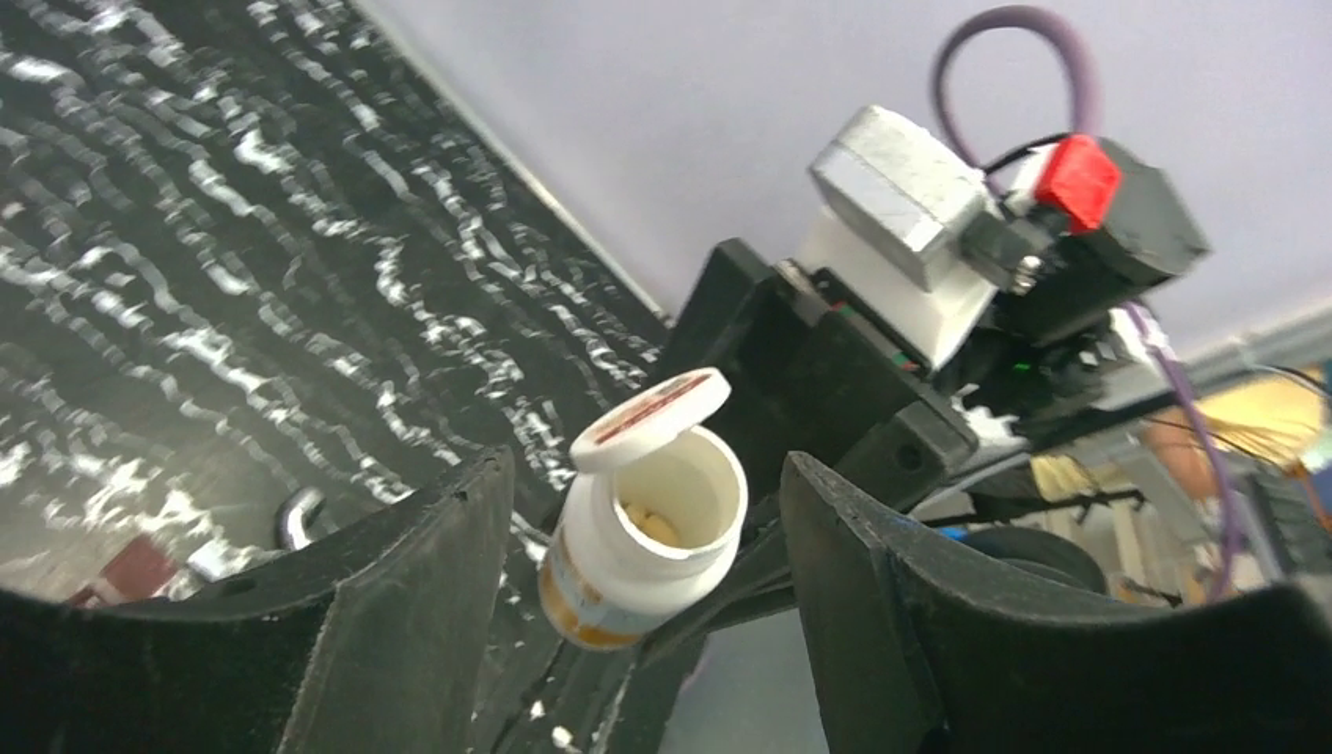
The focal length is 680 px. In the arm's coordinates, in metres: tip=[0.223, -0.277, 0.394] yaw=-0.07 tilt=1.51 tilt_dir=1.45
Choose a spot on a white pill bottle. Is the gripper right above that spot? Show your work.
White pill bottle: at (644, 542)
Where the gripper would land: (611, 481)
Gap right in the picture ≈ 0.015 m
Gap up in the picture ≈ -0.008 m
Picture right, in the arm's axes = (cos(yaw), sin(yaw)) = (cos(-0.07), sin(-0.07)) = (0.998, -0.070)
Picture up, in the arm's axes = (-sin(yaw), cos(yaw)) = (0.070, 0.998)
Move = gap right × picture right + gap up × picture up = 0.015 × (0.998, -0.070) + (-0.008) × (0.070, 0.998) = (0.014, -0.009) m
Target = tip + move = (0.223, -0.277) + (0.014, -0.009) = (0.237, -0.286) m
Length of the move = √(0.014² + (-0.009)²) = 0.017 m
Lined up (within 0.02 m)? 0.017 < 0.02, so yes
